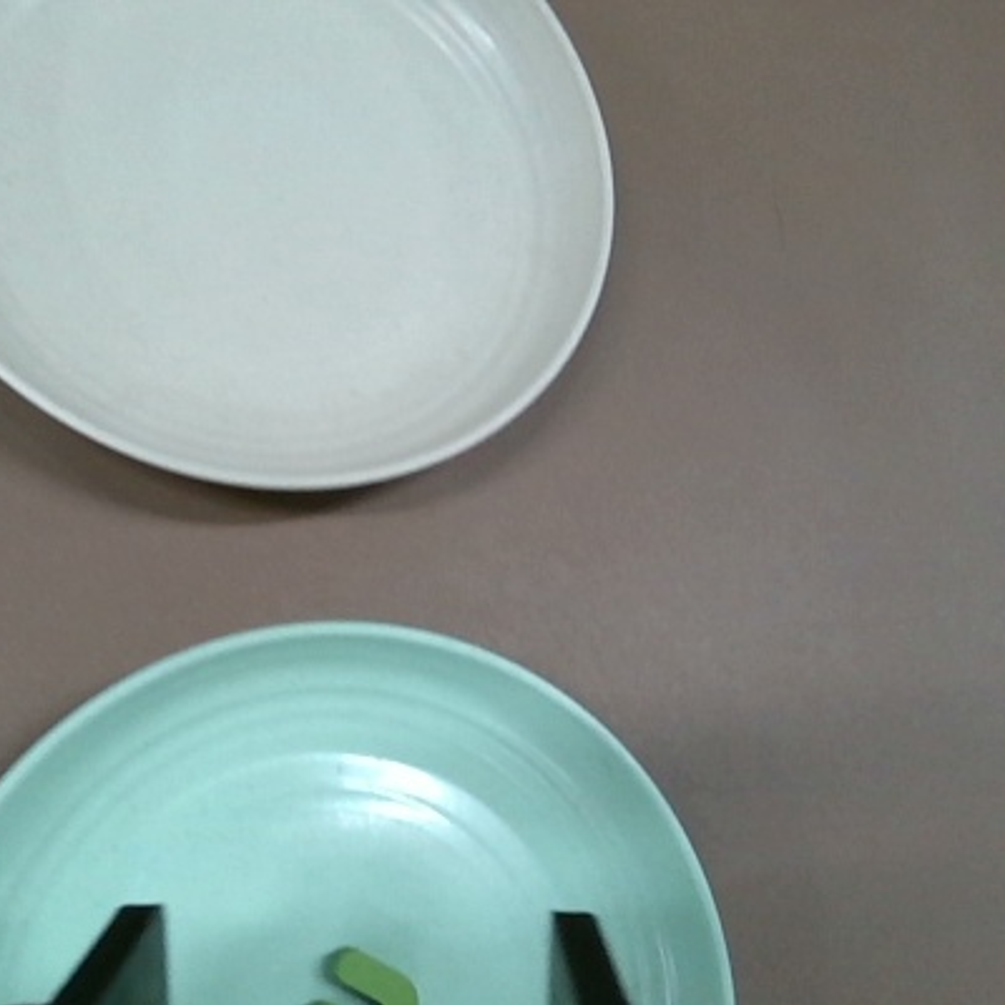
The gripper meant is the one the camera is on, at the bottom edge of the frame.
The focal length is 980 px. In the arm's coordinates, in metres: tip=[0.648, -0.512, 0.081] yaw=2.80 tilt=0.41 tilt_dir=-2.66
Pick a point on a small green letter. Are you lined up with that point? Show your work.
Small green letter: pixel (393, 1001)
Going straight down, the gripper lands at: (285, 930)
Error right in the picture ~ 0.025 m
Error up in the picture ~ -0.017 m
Picture right, in the arm's axes = (cos(yaw), sin(yaw)) = (cos(2.80), sin(2.80)) = (-0.942, 0.335)
Picture up, in the arm's axes = (-sin(yaw), cos(yaw)) = (-0.335, -0.942)
Move = error right * picture right + error up * picture up = 0.025 * (-0.942, 0.335) + (-0.017) * (-0.335, -0.942) = (-0.018, 0.024) m
Target = tip + move = (0.648, -0.512) + (-0.018, 0.024) = (0.630, -0.488) m
Distance to move = sqrt((-0.018)**2 + 0.024**2) = 0.030 m
Lined up (within 0.02 m)? 0.030 >= 0.02, so no
